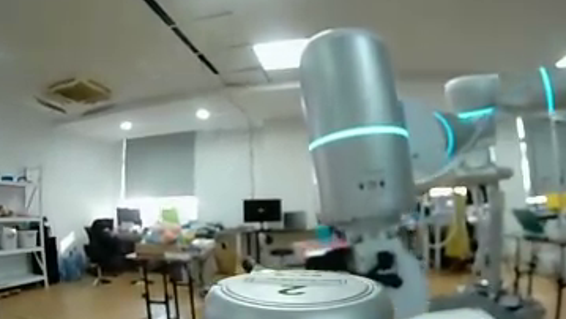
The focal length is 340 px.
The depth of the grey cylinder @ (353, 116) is 29 cm.
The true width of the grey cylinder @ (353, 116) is 9 cm.
